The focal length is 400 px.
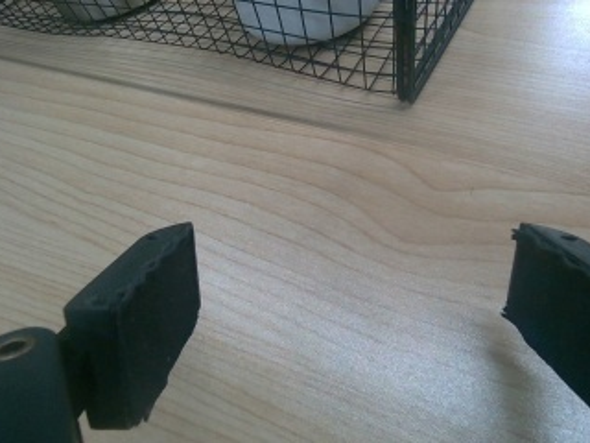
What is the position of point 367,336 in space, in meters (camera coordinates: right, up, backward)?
(0.022, -0.034, -0.117)

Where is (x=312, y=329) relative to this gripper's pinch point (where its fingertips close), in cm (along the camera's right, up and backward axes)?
(-1.0, -2.7, -1.1)

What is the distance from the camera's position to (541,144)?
0.477 ft

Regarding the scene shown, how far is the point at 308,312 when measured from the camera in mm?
126

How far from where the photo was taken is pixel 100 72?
0.818 feet

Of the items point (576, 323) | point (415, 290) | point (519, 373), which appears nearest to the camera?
point (576, 323)

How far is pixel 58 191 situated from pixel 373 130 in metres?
0.145

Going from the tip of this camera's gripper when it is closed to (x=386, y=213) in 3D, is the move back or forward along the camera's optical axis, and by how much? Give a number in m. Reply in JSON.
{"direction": "forward", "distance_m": 0.030}

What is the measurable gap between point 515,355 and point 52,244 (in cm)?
17.3

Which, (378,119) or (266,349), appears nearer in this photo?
(266,349)

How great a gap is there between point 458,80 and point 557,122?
47 millimetres

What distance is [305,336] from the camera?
121 millimetres

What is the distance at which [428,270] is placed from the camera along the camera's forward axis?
12.6 cm

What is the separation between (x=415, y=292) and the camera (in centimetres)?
12.2

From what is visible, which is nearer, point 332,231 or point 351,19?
point 332,231

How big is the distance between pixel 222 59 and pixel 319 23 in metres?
0.060

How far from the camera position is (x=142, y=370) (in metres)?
0.070

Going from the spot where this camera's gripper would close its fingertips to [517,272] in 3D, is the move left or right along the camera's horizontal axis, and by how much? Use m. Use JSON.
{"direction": "right", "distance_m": 0.035}

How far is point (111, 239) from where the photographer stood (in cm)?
16.3

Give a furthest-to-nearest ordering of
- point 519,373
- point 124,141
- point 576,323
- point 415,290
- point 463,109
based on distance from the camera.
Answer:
point 124,141 → point 463,109 → point 415,290 → point 519,373 → point 576,323

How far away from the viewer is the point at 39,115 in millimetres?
233

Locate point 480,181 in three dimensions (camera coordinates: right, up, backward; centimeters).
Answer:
(6.7, 1.4, -14.1)

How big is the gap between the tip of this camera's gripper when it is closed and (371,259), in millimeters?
24

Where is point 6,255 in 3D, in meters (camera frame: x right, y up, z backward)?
(-0.118, -0.014, -0.170)

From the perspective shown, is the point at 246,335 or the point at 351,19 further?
the point at 351,19

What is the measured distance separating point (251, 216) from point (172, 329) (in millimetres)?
77

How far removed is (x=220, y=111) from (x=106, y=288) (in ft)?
0.480
